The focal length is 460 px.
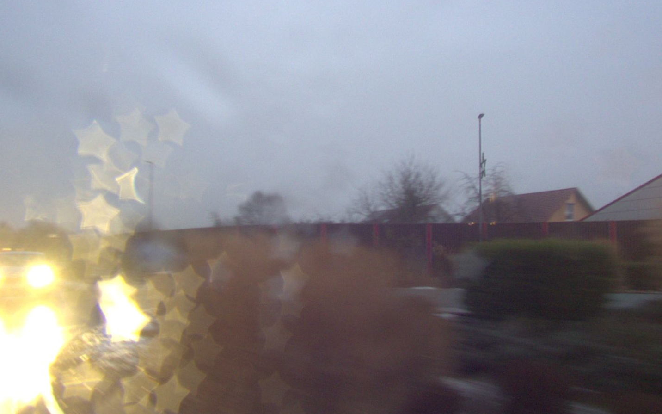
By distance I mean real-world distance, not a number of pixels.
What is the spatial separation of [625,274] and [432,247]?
20885 mm

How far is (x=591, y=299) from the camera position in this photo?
5366 mm

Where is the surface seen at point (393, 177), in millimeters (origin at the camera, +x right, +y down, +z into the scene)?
(7302, -3272, 54812)

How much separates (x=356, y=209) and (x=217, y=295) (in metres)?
29.4

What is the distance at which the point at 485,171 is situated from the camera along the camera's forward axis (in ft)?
75.9

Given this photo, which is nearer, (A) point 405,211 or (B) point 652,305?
(B) point 652,305

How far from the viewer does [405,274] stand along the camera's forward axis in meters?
3.85

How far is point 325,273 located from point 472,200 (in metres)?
41.7

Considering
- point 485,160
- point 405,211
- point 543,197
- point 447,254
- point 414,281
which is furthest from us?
point 543,197

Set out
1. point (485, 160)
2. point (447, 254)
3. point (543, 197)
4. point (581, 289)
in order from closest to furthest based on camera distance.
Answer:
point (581, 289)
point (485, 160)
point (447, 254)
point (543, 197)

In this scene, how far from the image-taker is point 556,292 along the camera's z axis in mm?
5389

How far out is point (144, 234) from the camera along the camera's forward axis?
3902 cm

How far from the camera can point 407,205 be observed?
5444cm

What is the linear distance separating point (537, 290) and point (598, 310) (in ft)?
2.39

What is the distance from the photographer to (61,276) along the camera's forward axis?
2562 cm

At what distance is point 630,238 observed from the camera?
74.3ft

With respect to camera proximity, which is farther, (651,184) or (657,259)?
(651,184)

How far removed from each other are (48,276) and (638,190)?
1338 inches

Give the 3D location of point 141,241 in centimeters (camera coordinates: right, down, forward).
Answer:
(-1653, 295, 3947)

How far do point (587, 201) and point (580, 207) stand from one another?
1.01 meters

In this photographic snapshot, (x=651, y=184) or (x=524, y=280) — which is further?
(x=651, y=184)

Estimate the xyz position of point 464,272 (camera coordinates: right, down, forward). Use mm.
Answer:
(1778, 847, 6178)

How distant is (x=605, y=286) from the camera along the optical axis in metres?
5.38
